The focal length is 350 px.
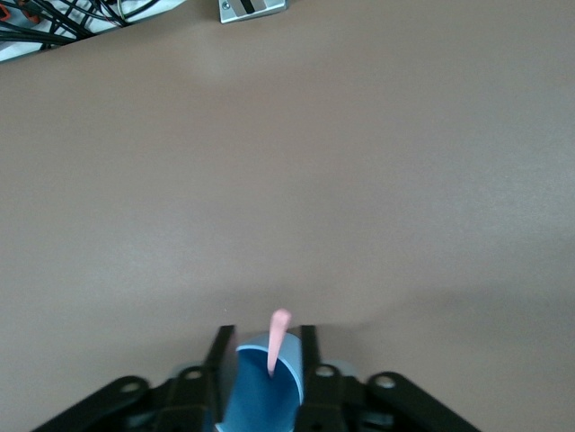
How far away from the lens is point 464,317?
33.6 cm

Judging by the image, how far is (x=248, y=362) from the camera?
27.4cm

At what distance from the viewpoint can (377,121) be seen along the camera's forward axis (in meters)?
0.37

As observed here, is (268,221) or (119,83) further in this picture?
(119,83)

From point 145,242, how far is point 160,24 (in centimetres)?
27.8

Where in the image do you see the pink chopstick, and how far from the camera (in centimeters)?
[275,342], 25.5 centimeters

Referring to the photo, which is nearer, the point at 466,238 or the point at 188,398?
the point at 188,398

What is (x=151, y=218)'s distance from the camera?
420 mm

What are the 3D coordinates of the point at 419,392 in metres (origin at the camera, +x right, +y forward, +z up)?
(0.039, 0.103, -0.052)

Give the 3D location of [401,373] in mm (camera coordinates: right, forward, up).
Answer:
(110, 341, -154)

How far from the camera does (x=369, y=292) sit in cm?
35.8

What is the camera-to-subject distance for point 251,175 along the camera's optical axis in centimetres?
39.9

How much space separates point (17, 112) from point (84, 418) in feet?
1.76

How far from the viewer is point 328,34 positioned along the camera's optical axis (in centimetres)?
39.4

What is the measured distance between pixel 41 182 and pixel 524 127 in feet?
1.88

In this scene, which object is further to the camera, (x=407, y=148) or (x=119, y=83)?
(x=119, y=83)

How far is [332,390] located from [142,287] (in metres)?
0.36

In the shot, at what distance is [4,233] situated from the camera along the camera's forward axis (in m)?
0.46
